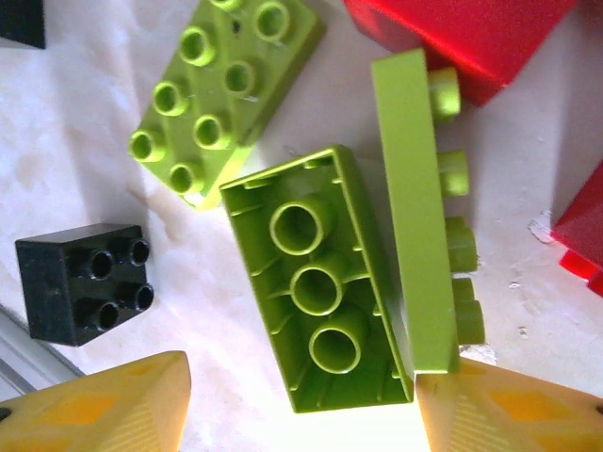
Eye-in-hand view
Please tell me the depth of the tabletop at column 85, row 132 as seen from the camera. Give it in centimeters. 13.1cm
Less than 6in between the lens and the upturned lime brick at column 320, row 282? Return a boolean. True
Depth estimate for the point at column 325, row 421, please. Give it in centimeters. 12.2cm
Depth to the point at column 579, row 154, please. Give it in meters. 0.087m
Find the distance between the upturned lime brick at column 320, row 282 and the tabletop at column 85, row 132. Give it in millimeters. 100mm
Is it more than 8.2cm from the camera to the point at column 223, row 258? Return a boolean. True
